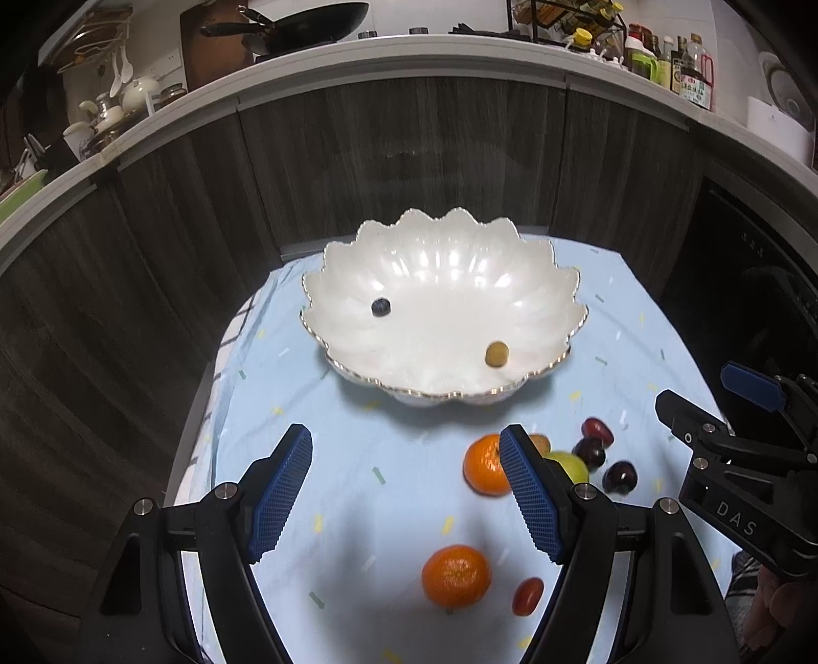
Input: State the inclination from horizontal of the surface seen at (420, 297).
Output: 1°.
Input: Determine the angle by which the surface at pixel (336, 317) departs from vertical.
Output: 38°.
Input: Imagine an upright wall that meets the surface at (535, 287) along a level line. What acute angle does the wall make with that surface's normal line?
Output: 53°.
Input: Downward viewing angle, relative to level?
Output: 46°.
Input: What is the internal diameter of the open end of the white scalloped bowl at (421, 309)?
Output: 11 inches.
